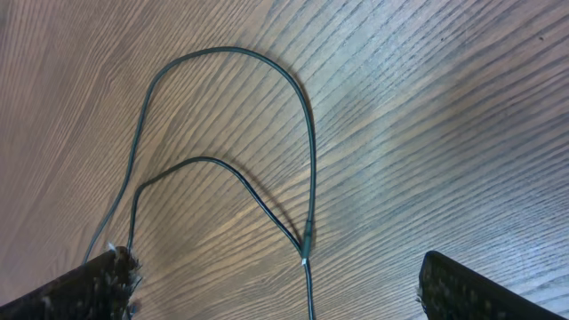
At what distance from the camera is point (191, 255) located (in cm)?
34.4

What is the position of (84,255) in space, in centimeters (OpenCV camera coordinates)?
(-30.7, 15.0, 44.3)

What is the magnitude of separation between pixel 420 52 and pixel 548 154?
0.341ft

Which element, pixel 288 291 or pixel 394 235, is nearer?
pixel 394 235

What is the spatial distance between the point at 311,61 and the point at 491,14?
117mm

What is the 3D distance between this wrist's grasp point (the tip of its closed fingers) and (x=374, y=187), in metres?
0.158

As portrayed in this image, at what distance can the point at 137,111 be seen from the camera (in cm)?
31.4

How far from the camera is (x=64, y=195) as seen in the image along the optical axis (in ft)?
1.371

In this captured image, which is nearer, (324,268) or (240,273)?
(324,268)

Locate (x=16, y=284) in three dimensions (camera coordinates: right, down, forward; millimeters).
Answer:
(-534, 252, 576)

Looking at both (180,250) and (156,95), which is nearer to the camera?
(156,95)

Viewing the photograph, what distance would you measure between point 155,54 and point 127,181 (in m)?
0.162

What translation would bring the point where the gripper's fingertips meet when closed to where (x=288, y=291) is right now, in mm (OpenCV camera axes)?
(7, 103, 205)

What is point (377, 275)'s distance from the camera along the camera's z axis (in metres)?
0.254

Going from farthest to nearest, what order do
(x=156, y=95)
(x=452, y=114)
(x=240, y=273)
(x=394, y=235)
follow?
(x=240, y=273)
(x=156, y=95)
(x=394, y=235)
(x=452, y=114)

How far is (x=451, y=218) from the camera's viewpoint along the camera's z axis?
21.7 cm

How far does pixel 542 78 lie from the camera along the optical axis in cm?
17.4

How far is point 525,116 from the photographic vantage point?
182 mm

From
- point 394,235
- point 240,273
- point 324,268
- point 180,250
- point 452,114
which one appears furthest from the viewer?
point 180,250

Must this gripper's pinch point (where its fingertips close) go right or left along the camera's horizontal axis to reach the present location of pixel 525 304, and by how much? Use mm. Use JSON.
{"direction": "right", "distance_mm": 53}

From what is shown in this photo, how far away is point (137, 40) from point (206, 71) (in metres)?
0.088

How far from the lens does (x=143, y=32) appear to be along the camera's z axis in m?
0.282

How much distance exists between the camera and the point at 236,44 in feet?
0.809

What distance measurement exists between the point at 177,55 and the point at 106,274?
24.0cm

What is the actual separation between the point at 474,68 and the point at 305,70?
116 millimetres

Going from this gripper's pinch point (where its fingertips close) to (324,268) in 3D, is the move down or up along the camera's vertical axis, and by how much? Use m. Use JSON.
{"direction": "down", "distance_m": 0.069}

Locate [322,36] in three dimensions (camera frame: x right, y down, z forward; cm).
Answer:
(3.1, -9.2, 21.7)
